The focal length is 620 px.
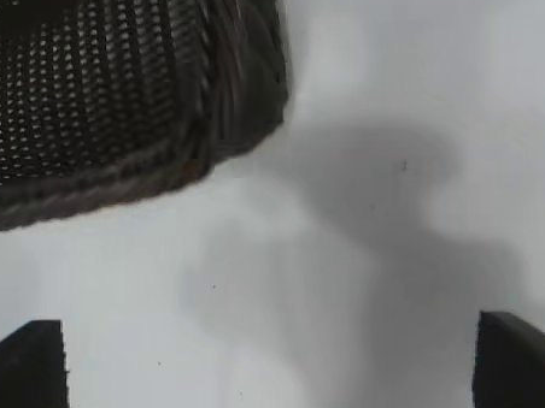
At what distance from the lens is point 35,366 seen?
10.6 centimetres

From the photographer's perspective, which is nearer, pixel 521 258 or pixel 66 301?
pixel 521 258

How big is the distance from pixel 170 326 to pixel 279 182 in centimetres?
10.2

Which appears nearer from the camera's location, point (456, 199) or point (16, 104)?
point (456, 199)

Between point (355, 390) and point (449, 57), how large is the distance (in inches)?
6.51

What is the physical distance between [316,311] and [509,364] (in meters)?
0.20

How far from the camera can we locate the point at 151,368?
345mm

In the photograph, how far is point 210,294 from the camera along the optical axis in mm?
337

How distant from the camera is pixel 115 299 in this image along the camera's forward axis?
0.37 meters

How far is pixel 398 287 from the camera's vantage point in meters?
0.29

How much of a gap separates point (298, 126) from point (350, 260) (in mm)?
81

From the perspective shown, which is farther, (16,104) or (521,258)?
(16,104)

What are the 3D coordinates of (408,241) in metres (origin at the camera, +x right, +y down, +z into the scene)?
(0.063, 0.017, 0.291)

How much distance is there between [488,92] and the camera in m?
0.29

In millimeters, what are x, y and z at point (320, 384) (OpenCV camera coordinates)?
(23, 86, 295)

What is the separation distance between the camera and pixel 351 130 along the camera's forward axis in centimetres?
31.9

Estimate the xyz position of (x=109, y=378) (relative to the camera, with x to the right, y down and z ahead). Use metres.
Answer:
(-0.095, 0.102, 0.359)

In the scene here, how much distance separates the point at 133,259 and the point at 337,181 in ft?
0.45

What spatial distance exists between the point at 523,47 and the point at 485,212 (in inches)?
3.09

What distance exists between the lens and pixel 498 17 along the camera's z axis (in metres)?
0.30

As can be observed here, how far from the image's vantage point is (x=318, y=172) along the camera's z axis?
32.3 cm
